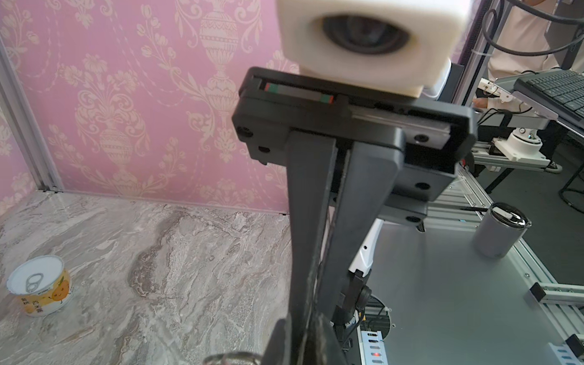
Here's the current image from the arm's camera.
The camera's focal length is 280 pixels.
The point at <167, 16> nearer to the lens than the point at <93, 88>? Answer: Yes.
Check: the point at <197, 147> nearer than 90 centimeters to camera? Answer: Yes.
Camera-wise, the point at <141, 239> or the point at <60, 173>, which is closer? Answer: The point at <141, 239>.
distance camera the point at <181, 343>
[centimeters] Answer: 49.9 centimeters.
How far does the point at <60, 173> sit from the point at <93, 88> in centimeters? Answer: 28.7 centimeters.
